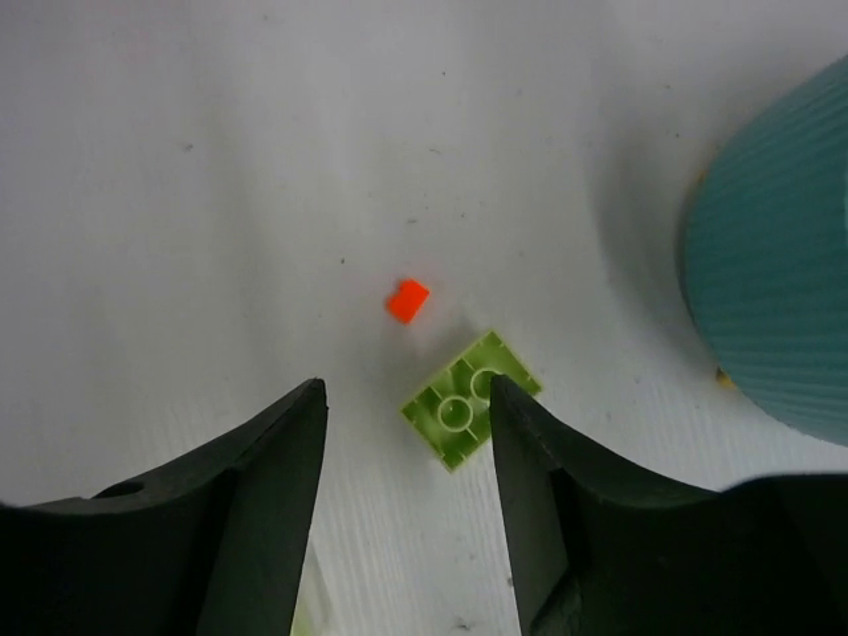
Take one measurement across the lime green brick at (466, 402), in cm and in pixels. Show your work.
True size ≈ 4.6 cm
Edge pixels: (425, 440), (517, 357)
Size in the image = √((517 - 425)² + (440 - 357)²) = 124 px
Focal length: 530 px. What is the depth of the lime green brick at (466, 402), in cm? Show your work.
Depth = focal length × true size / size in the image = 530 × 4.6 / 124 = 19.7 cm
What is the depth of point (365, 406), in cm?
21.0
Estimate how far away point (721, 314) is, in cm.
18.7
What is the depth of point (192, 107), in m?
0.21
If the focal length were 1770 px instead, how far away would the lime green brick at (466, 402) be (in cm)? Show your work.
Depth = focal length × true size / size in the image = 1770 × 4.6 / 124 = 65.7 cm
